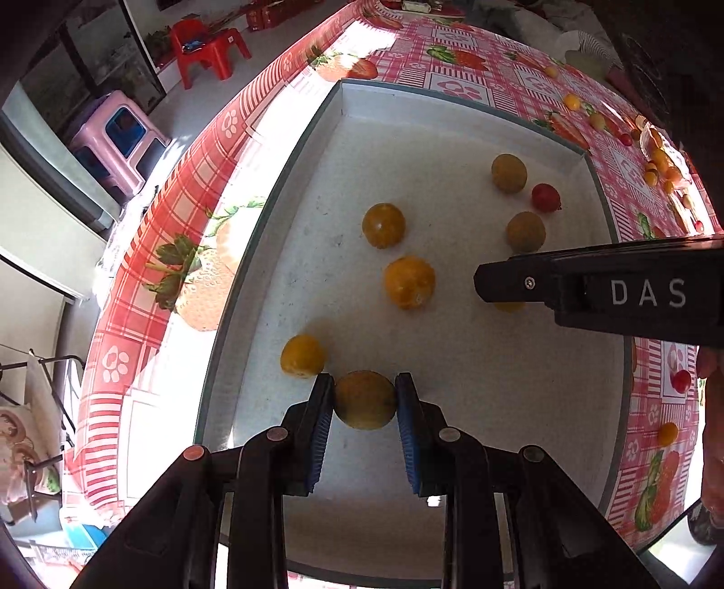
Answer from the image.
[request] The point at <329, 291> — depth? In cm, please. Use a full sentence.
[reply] The distance between the lens and the point at <329, 291> is 14.4 centimeters.
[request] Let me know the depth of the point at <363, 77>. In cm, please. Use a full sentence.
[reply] Along the camera's viewing axis, the point at <363, 77> is 21.4 centimeters out.
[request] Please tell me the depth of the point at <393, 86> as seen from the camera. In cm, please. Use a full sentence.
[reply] As far as I can tell, the point at <393, 86> is 15.8 centimeters from the camera.
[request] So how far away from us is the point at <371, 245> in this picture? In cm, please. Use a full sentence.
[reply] Along the camera's viewing axis, the point at <371, 245> is 15.2 centimeters out.
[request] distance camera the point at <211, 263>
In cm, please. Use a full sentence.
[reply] From the lens, the point at <211, 263> is about 13.9 centimeters away.
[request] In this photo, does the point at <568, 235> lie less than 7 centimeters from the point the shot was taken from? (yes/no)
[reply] no
